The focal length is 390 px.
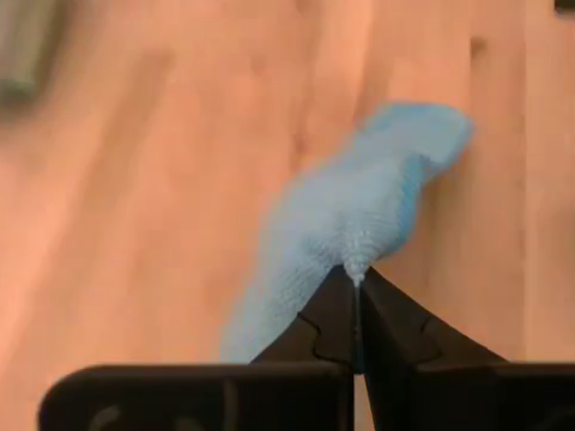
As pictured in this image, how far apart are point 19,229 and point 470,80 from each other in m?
0.414

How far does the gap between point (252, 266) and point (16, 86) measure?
0.299m

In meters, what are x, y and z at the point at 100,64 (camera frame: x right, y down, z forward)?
(-0.191, -0.155, 0.411)

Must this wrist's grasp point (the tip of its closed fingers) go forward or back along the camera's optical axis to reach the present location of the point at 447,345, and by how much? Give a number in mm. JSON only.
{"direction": "back", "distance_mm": 47}

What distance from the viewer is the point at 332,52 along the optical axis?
0.364m

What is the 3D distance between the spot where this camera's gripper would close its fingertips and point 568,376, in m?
0.076

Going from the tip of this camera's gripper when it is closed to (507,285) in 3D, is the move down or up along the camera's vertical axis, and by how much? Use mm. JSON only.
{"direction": "down", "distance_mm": 30}

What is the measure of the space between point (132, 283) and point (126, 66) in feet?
0.740

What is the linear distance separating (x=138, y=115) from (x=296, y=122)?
0.501ft

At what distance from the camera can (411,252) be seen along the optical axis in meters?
0.284

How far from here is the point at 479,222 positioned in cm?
28.1

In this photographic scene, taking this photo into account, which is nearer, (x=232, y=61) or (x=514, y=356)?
(x=514, y=356)

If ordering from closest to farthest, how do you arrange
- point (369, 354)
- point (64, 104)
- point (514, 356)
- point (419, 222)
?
point (369, 354) → point (514, 356) → point (419, 222) → point (64, 104)

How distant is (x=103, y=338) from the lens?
0.998 ft

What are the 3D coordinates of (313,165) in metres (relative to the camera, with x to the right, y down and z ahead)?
(0.022, -0.041, 0.324)

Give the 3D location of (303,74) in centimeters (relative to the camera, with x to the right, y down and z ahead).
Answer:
(1.6, -13.0, 36.0)

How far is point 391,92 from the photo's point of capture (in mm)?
336

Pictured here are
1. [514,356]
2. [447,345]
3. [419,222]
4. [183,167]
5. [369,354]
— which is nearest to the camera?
[447,345]

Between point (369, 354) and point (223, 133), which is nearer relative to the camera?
point (369, 354)

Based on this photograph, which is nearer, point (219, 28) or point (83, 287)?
point (83, 287)

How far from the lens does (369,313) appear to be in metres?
0.082

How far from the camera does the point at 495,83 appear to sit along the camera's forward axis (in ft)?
1.052

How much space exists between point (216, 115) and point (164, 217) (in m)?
0.104

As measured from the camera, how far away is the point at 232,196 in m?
0.327

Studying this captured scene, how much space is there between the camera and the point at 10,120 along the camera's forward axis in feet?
1.325

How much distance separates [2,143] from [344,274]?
423 mm

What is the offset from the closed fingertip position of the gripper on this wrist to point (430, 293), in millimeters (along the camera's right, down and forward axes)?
(84, 36, 162)
